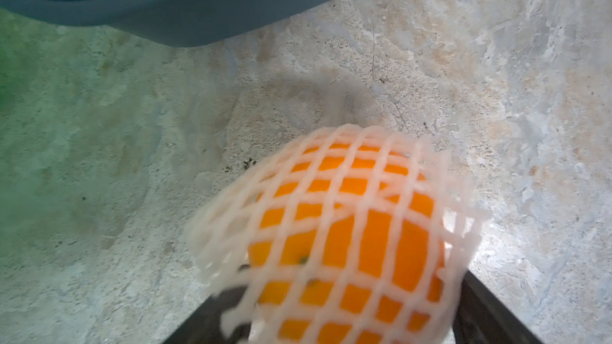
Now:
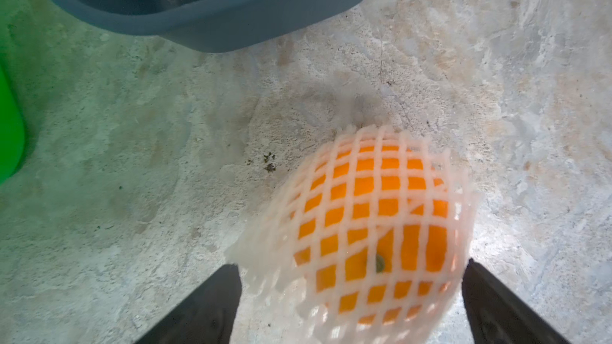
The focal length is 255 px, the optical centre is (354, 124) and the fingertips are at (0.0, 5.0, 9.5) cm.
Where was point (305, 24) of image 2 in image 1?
[288, 14]
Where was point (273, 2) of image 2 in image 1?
out of view
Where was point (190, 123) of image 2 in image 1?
[160, 126]
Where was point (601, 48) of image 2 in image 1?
out of view
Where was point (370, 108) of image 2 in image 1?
[361, 108]
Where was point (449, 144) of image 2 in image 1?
[448, 147]
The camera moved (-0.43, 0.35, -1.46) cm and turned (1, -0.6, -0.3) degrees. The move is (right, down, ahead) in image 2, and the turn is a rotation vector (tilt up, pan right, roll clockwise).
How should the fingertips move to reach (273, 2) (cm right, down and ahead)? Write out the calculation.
In image 1: out of view, so can't triangulate
Depth: about 10.4 cm
Right of the camera: about -3.3 cm
Down from the camera: about -4.7 cm
From the fingertips = (right, down, depth) - fingertips = (-3.3, -4.7, 10.4) - (0.0, 5.0, 9.5) = (-3.3, -9.7, 0.9) cm
Between the fingers? no
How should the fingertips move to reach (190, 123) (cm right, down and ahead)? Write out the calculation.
In image 1: (160, 126)
Lens distortion: small
Corrected for the turn = (160, 126) rotated by (-1, 0.6, 0.3) degrees = (164, 129)
Parallax in x = 164 - 190 = -26 px
Pixels from centre = 164 - 354 = -190 px
Depth = (focal length * move right - pixels from centre * move ahead) / parallax = (255 * (-0.43) - (-190) * (-1.46)) / (-26) = (-109.65 - 277.4) / (-26) = -387.05 / (-26) = 14.9 cm
Right of the camera = (x - centre x) * depth / focal length = (190 - 354) * 14.9 / 255 = -9.6 cm
Down from the camera = (y - centre y) * depth / focal length = (123 - 124) * 14.9 / 255 = -0.1 cm
From the fingertips = (right, down, depth) - fingertips = (-9.6, -0.1, 14.9) - (0.0, 5.0, 9.5) = (-9.6, -5.1, 5.4) cm
Between the fingers? no
